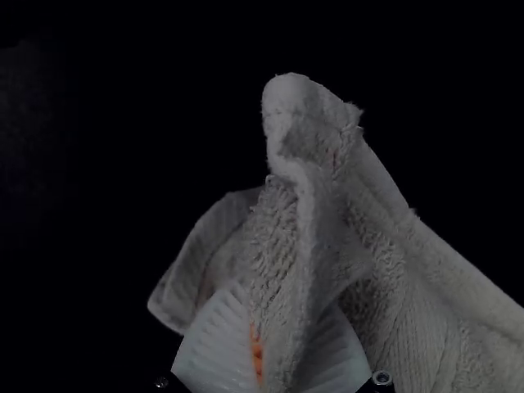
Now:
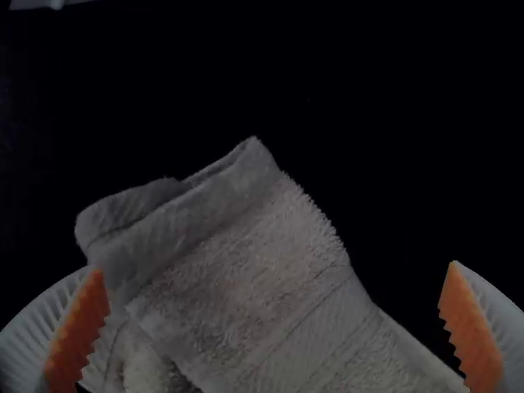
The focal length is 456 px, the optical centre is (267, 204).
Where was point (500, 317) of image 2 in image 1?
on the gripper
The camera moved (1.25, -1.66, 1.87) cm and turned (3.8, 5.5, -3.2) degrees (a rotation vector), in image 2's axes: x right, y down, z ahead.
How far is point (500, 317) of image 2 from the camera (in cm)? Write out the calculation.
In image 1: it moves with the camera, so can't triangulate
Depth: about 9.3 cm
